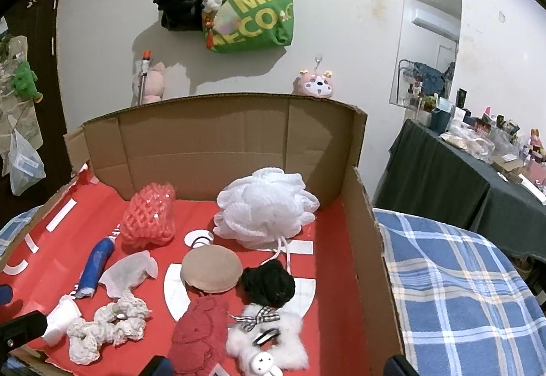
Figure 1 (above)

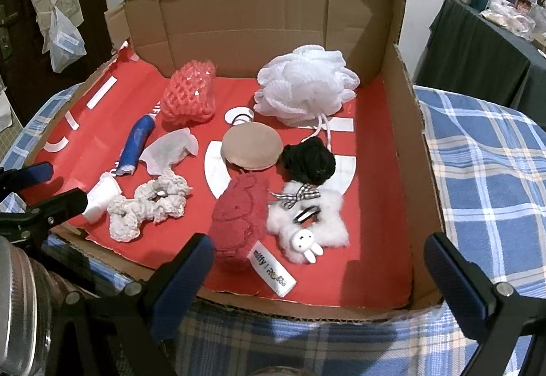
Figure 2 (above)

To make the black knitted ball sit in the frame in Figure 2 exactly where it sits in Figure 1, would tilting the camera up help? yes
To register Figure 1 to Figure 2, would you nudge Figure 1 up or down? up
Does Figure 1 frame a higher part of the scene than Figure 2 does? yes
